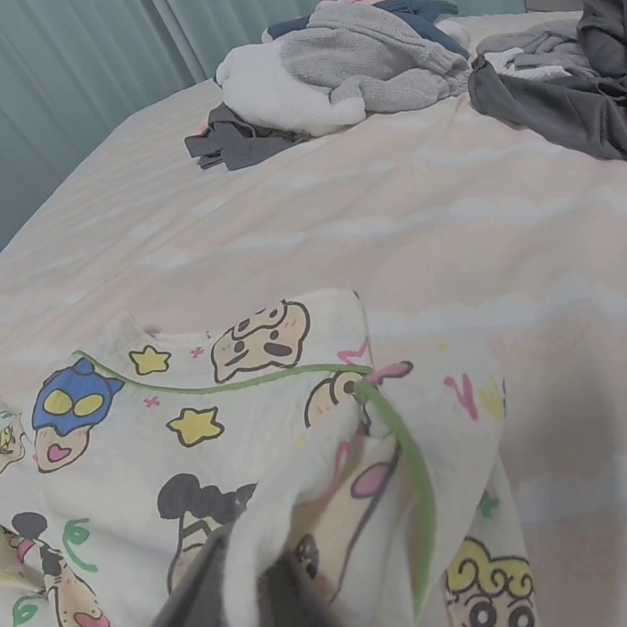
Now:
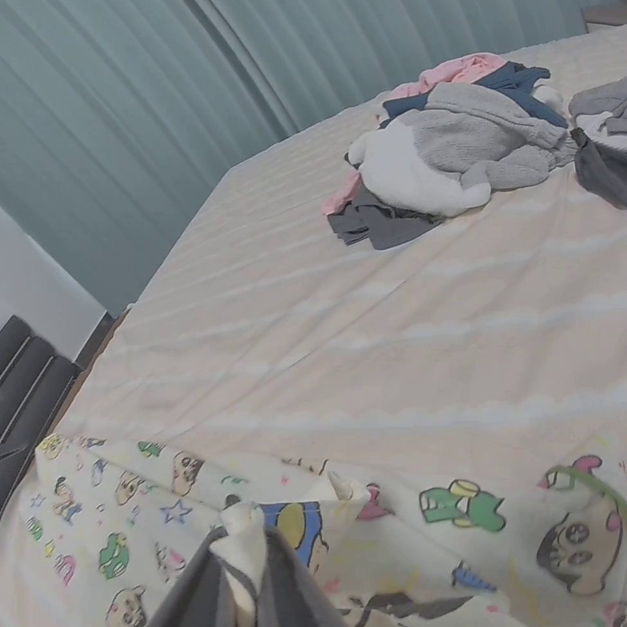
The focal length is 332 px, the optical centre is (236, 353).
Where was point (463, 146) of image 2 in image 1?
[338, 61]
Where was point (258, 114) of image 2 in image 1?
[169, 62]
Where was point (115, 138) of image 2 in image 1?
[17, 78]
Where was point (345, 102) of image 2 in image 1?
hidden
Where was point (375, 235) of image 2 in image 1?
[230, 156]
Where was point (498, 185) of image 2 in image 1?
[377, 104]
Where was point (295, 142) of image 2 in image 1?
[199, 87]
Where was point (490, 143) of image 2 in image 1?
[372, 62]
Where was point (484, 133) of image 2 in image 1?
[366, 50]
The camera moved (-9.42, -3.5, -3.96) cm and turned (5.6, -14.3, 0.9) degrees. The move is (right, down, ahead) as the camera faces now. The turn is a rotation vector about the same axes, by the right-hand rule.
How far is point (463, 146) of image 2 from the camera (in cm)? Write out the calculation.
Same point in image 1: (338, 61)
Lens distortion: too large to triangulate
Estimated depth ~ 29.4 cm
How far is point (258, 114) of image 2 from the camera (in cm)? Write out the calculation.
Same point in image 1: (169, 62)
Lens distortion: too large to triangulate
Estimated depth ~ 117.8 cm
